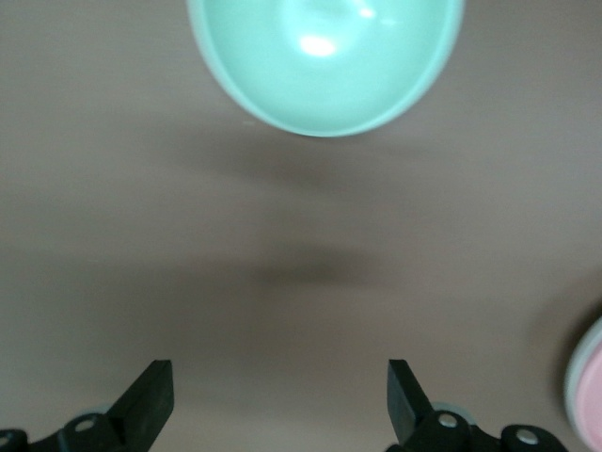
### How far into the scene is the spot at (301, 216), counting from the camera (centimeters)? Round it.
Estimated at 28 cm.

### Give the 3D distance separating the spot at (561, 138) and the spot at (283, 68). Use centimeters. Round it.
My estimate is 20 cm.

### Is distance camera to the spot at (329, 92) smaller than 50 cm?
yes

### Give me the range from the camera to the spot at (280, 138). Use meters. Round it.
Depth: 0.26 m.

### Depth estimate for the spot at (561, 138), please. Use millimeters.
The camera is 259 mm from the spot at (561, 138).

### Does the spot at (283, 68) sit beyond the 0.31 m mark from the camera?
no

